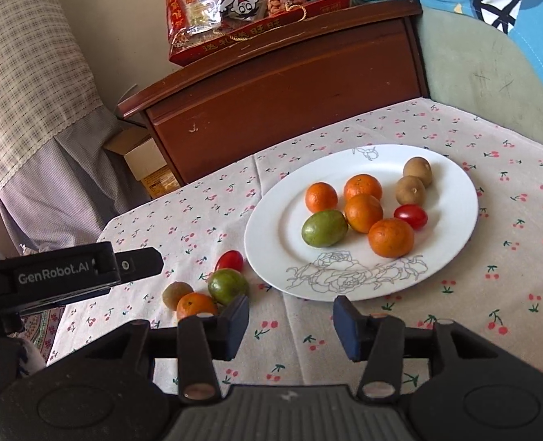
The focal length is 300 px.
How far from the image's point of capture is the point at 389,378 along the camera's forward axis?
0.058 meters

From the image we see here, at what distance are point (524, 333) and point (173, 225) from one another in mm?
380

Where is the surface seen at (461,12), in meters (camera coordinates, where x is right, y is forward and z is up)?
(0.215, 0.241, 0.247)

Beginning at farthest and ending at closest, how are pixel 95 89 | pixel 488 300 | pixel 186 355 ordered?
pixel 95 89, pixel 488 300, pixel 186 355

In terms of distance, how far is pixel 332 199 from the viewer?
25.7 centimetres

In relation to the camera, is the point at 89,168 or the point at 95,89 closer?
the point at 89,168

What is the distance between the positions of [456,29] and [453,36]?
0.017m

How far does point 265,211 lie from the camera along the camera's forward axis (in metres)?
0.297

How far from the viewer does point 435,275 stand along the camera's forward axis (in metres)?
0.179

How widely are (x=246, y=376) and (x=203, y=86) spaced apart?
39.5cm

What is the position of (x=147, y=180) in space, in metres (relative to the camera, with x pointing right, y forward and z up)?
(-0.282, 0.648, 0.091)

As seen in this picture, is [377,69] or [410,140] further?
[377,69]

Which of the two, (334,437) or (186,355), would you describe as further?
(186,355)

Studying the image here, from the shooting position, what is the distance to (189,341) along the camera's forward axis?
7.7 centimetres

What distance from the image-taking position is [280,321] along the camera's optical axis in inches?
7.93

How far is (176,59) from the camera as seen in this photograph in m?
0.580

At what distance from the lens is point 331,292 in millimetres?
188

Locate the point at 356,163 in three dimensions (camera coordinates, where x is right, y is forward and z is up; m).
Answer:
(0.089, 0.311, 0.061)

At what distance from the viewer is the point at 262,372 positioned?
17.3 cm

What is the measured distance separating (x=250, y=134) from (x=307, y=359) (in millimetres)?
370

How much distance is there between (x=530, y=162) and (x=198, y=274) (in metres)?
0.339

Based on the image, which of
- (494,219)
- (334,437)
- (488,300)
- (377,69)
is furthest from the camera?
(377,69)

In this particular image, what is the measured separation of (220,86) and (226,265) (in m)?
0.292
